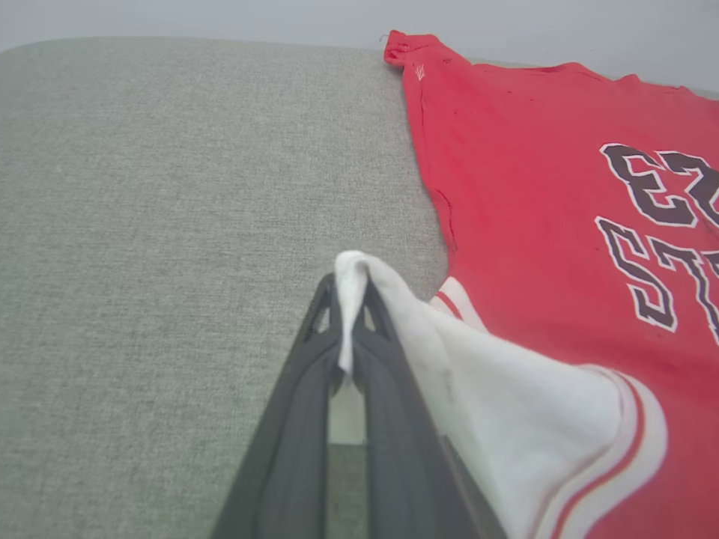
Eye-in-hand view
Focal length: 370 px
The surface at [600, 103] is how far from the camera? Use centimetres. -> 31.7cm.
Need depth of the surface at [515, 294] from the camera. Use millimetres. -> 174mm.
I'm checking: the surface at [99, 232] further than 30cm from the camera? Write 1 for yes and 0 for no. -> 0
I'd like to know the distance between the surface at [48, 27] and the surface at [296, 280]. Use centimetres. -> 63.6cm.
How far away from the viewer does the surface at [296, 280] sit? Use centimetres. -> 17.3cm.
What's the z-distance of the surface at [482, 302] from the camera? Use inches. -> 6.6in.
